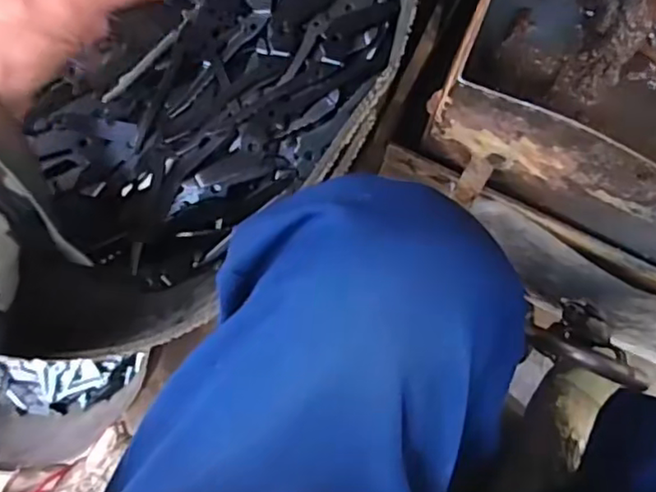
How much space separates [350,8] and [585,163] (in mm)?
199

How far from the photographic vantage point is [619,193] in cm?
32.0

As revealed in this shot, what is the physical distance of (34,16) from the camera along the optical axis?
0.298 m

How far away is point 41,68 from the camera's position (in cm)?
31.0

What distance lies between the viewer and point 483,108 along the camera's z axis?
11.88 inches

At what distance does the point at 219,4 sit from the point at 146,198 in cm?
14.0

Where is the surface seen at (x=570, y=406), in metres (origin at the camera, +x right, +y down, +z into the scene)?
(0.265, 0.173, 0.651)

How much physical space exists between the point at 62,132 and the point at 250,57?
13.9 cm

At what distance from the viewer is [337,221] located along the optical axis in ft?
0.821

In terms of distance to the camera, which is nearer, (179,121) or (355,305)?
(355,305)

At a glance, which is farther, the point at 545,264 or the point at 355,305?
the point at 545,264

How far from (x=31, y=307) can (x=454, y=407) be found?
29.7cm

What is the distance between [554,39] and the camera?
1.488 feet

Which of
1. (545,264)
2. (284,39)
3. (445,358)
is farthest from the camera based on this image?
(545,264)

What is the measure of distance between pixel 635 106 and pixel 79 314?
1.408 feet

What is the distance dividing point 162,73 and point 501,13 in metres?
0.257

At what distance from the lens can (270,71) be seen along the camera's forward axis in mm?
412

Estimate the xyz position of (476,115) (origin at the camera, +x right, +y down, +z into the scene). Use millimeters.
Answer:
(80, -71, 314)

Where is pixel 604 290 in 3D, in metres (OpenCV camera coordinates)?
(0.201, 0.032, 0.422)

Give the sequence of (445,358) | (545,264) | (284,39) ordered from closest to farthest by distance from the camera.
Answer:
(445,358)
(284,39)
(545,264)

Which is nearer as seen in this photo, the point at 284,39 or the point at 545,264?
the point at 284,39

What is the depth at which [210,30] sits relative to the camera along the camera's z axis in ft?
1.364

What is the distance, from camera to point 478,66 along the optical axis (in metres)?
0.450
